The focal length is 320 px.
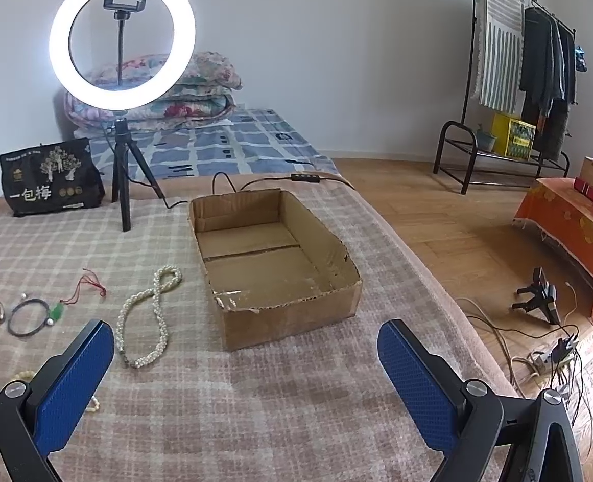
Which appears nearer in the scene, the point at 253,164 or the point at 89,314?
the point at 89,314

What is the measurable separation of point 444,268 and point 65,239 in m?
1.144

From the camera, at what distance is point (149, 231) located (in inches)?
19.76

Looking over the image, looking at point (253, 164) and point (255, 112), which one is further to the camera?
point (255, 112)

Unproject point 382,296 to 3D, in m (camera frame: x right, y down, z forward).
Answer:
(0.121, 0.077, 0.423)

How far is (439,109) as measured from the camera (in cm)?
194.2

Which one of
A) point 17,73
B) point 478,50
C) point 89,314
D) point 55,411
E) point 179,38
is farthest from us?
point 478,50

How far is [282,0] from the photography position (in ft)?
4.487

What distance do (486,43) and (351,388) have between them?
199.3cm

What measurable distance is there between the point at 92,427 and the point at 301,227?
1.305 feet

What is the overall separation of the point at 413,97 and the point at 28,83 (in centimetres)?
212.7

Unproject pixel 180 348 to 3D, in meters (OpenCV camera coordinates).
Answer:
(-0.124, 0.120, 0.316)

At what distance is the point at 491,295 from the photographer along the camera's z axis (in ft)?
3.138

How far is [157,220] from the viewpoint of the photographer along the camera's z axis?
0.534m

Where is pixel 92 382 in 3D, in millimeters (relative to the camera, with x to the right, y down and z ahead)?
(-62, 46, 76)

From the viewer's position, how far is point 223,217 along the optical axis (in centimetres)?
51.4

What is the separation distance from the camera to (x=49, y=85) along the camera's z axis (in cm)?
84.5

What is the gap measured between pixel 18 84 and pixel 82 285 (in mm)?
866

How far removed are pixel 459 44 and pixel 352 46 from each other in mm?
879

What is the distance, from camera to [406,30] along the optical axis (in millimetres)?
1591

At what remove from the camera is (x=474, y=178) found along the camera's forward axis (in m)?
1.934

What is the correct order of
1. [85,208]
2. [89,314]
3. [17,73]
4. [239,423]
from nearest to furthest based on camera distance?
1. [239,423]
2. [89,314]
3. [85,208]
4. [17,73]

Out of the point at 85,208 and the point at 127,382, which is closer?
the point at 127,382
